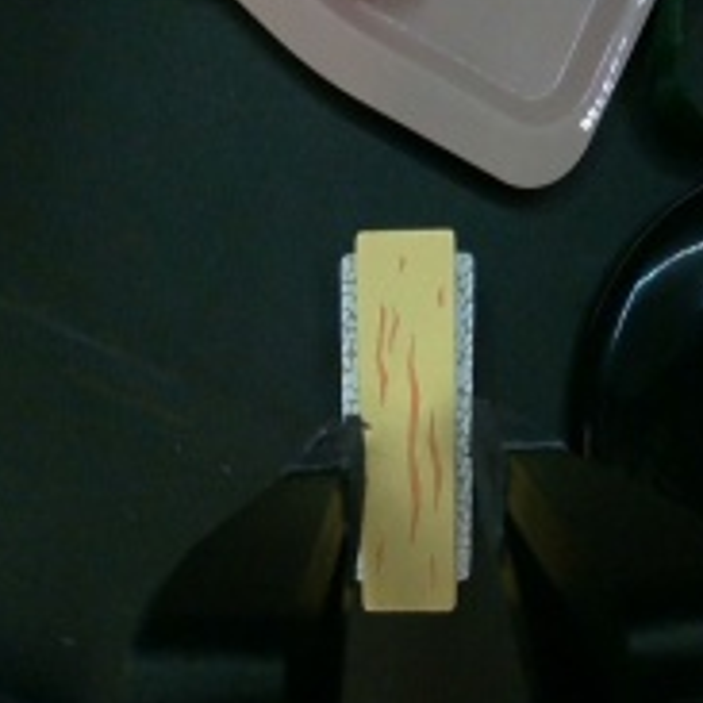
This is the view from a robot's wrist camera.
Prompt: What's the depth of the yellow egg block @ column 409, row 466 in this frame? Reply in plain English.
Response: In camera coordinates, the yellow egg block @ column 409, row 466 has a depth of 152 millimetres.

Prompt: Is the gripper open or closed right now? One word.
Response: Open

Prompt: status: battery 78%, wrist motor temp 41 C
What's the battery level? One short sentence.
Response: The battery is at 78%.

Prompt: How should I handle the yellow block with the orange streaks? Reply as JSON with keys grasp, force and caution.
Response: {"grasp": "pinch across the two long sides", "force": "light to moderate", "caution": "keep it level and avoid bumping the nearby dishes"}

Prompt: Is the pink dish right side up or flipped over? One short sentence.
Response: The pink dish is right side up.

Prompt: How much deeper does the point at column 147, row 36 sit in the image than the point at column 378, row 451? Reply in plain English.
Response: The front-to-back separation from the point at column 378, row 451 back to the point at column 147, row 36 is 37 millimetres.

